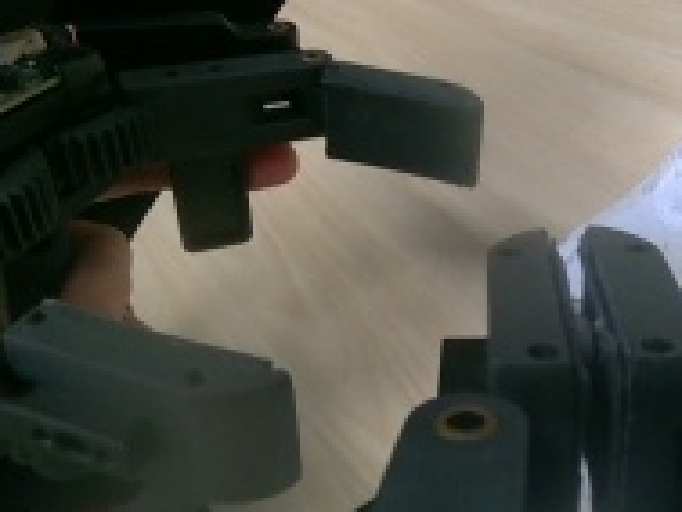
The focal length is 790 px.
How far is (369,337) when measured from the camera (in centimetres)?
26.4

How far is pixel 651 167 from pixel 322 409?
0.447 feet

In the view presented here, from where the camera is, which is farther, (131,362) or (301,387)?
(301,387)

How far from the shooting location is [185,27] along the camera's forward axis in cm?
20.9

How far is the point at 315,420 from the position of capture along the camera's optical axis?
27.0cm

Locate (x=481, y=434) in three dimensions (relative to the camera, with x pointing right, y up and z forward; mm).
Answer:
(12, -15, 66)

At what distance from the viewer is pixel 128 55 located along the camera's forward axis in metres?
0.21

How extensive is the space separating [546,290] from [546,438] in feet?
0.06

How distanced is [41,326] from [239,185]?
0.09m

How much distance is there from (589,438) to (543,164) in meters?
0.16

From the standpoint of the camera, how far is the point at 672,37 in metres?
0.20

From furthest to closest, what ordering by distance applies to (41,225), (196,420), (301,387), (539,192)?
(301,387) → (539,192) → (41,225) → (196,420)

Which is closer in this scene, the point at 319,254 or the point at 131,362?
the point at 131,362

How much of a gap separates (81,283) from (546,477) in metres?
0.14

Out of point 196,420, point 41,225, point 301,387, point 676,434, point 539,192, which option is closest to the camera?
point 676,434

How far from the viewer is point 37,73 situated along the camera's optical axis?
18.4cm

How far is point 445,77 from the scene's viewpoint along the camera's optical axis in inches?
11.38

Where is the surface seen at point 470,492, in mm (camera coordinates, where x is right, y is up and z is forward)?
(10, -18, 59)

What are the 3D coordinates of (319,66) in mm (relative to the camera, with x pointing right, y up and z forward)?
(-4, 45, 192)

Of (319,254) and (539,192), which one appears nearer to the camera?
(539,192)

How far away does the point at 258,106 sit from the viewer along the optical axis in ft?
0.63

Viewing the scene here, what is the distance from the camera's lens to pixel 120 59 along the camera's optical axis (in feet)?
0.68

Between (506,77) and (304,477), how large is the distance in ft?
0.49
